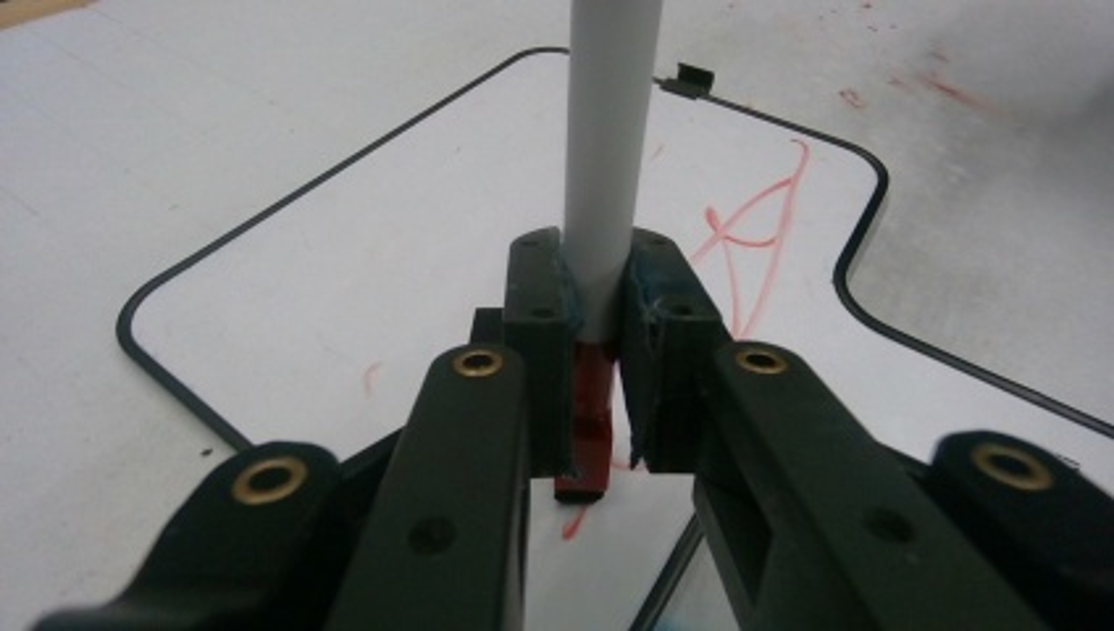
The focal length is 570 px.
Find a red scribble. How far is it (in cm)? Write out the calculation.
Location: (721, 240)
Edge pixels: (705, 220), (783, 244)
Size in the image = sqrt((783 - 705)^2 + (244 - 220)^2) = 82 px
Real size: about 2.5 cm
Depth = focal length * real size / size in the image = 570 * 2.5 / 82 = 17.4 cm
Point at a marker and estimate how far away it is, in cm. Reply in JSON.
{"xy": [589, 174], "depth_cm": 9.0}
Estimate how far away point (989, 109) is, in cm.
23.7
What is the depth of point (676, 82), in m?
0.24
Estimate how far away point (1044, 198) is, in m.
0.20
